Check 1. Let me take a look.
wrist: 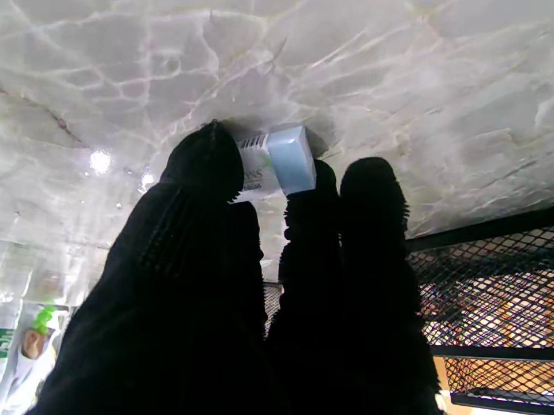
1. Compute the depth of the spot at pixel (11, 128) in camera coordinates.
10.2 cm
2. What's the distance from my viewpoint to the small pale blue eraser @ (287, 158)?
11.1 cm
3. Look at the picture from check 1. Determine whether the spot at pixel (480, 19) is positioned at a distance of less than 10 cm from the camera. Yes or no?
yes
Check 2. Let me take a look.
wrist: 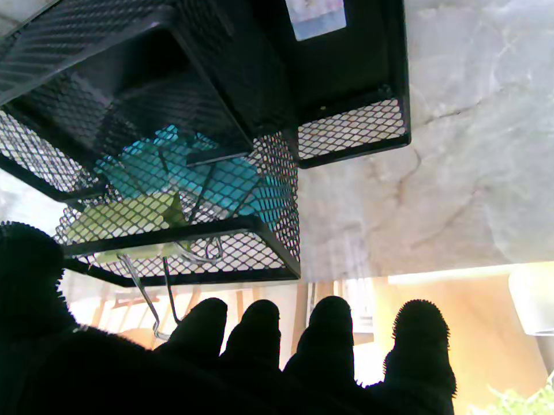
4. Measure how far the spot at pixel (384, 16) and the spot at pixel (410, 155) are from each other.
10.2 cm
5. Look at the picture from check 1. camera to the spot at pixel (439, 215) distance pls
17.7 cm
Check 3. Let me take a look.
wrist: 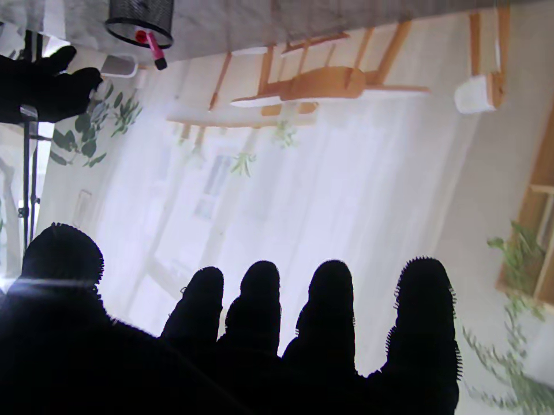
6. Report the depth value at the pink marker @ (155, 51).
43.8 cm
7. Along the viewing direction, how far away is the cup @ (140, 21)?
36.8 cm
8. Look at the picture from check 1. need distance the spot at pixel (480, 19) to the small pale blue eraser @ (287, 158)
6.1 cm
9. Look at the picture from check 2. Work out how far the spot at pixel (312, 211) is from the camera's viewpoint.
28.7 cm
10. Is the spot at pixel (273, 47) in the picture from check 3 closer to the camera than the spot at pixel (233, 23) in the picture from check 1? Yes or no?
no
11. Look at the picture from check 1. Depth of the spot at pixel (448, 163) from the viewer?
12.9 cm
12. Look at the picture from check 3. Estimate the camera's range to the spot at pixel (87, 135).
102.5 cm
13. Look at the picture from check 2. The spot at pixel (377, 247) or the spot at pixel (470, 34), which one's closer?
the spot at pixel (470, 34)
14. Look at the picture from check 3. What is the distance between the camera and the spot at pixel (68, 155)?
104.2 cm
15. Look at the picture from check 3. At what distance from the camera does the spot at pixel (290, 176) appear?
54.7 cm
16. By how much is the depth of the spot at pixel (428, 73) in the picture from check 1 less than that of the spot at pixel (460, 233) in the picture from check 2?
23.0 cm
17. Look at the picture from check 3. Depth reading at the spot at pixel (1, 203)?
135.1 cm
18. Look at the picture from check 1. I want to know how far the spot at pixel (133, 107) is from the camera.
9.4 cm
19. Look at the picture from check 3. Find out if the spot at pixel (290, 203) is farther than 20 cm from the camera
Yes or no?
yes
